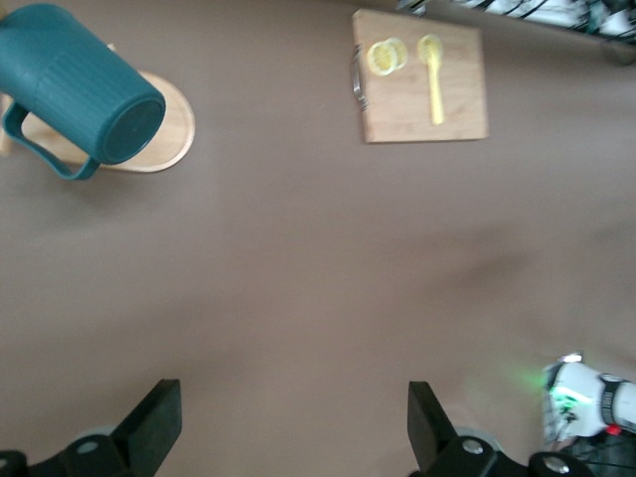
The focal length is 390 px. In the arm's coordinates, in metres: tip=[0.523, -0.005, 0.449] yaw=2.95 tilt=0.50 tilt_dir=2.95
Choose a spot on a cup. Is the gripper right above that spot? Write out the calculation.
Cup: pixel (63, 77)
Where the gripper would land: (166, 264)
Error right in the picture: about -0.091 m
Error up in the picture: about 0.177 m
Picture right, in the arm's axes = (cos(yaw), sin(yaw)) = (cos(2.95), sin(2.95)) = (-0.982, 0.190)
Picture up, in the arm's axes = (-sin(yaw), cos(yaw)) = (-0.190, -0.982)
Move = error right * picture right + error up * picture up = -0.091 * (-0.982, 0.190) + 0.177 * (-0.190, -0.982) = (0.056, -0.191) m
Target = tip + move = (0.523, -0.005) + (0.056, -0.191) = (0.579, -0.196) m
Distance to move = sqrt(0.056^2 + (-0.191)^2) = 0.199 m
Lined up (within 0.02 m)? 0.199 >= 0.02, so no
